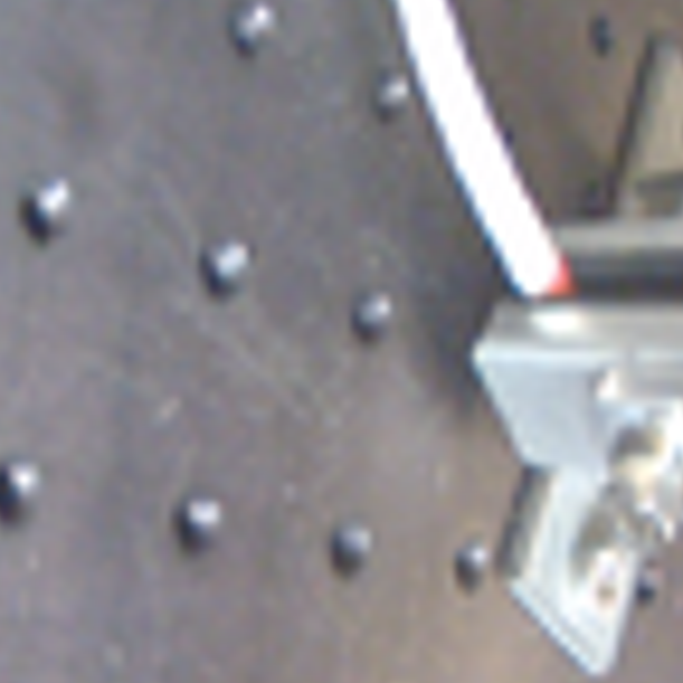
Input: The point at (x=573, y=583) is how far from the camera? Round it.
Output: 16 centimetres.
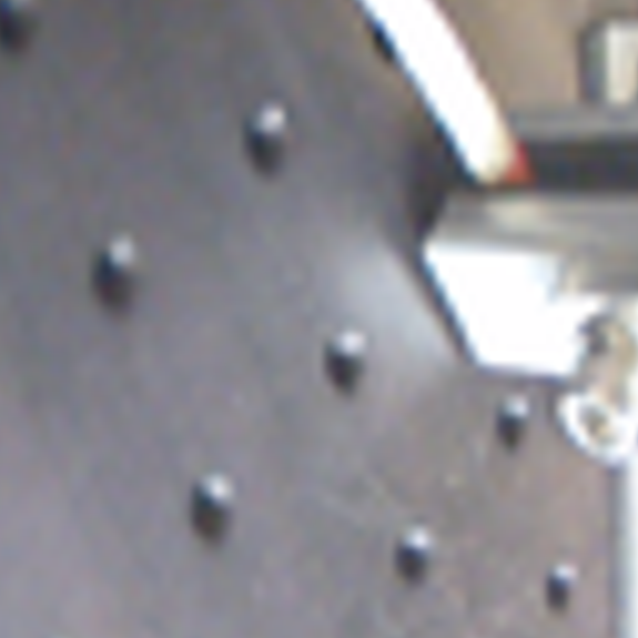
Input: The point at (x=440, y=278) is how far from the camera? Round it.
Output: 14 centimetres.
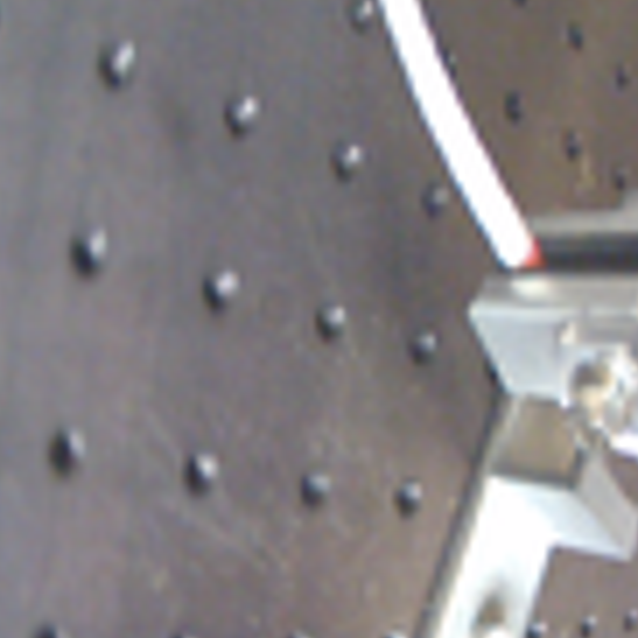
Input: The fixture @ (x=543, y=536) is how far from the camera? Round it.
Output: 17 centimetres.
